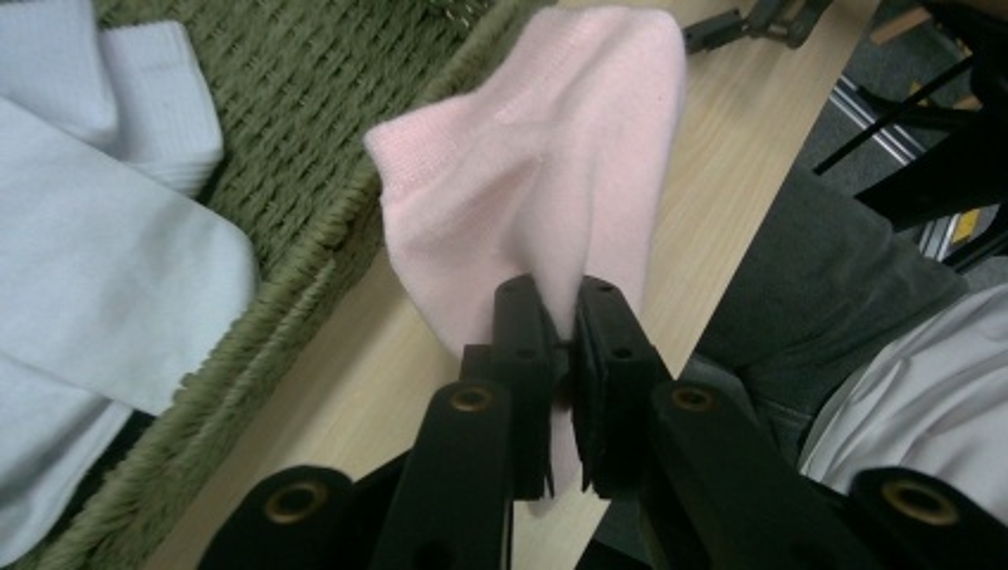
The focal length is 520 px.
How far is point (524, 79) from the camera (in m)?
0.115
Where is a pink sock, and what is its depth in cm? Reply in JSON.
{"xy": [547, 179], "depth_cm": 10.1}
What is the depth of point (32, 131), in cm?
18.8
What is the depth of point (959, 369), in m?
0.355
